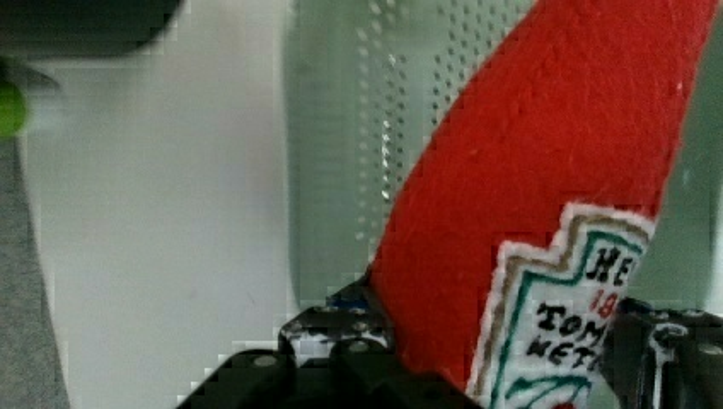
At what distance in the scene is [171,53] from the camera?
0.282 meters

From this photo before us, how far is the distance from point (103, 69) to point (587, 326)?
261 mm

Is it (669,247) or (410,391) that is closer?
(410,391)

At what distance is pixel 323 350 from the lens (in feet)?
0.354

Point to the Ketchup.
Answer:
[527,196]

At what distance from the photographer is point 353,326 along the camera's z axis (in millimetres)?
117

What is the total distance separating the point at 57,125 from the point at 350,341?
23.3 cm

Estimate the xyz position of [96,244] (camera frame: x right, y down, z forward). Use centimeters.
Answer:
(-13.7, 2.2, 26.5)

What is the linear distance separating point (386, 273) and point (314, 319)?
3.2cm

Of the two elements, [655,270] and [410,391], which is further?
[655,270]

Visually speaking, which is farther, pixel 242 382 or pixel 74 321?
pixel 74 321

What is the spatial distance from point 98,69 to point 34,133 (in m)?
0.045

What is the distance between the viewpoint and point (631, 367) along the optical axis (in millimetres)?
124

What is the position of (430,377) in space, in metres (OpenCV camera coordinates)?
(0.010, 0.030, 0.089)

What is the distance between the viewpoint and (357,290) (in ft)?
0.464

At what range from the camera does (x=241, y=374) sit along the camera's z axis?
0.097 m

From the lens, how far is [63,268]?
26.1 cm

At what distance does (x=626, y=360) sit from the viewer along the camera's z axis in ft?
0.415
